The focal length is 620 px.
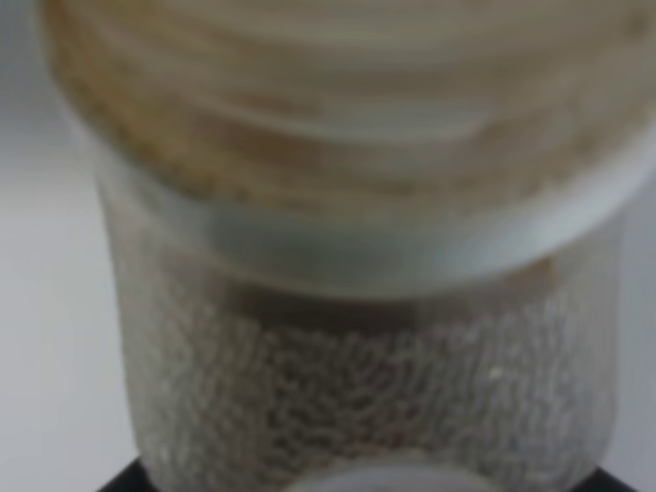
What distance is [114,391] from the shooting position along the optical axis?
185mm

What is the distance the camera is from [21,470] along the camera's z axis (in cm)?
16.8

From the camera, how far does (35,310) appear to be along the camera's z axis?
15.9 cm

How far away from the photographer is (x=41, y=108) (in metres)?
0.15

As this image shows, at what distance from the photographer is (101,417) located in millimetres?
184

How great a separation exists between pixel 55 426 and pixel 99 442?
17mm

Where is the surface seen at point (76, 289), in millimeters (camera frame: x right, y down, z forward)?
(-67, 11, 166)

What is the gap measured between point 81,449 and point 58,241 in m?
0.06

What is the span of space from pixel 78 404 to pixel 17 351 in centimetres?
2.7

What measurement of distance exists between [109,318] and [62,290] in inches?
0.67

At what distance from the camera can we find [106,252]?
0.17m

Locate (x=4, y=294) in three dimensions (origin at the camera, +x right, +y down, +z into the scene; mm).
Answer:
(-79, 12, 153)

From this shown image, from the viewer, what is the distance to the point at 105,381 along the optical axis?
0.18 m

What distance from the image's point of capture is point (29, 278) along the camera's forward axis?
156 millimetres

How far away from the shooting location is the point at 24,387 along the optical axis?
0.533 feet

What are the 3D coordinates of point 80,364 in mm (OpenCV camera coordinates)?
(-69, 32, 174)
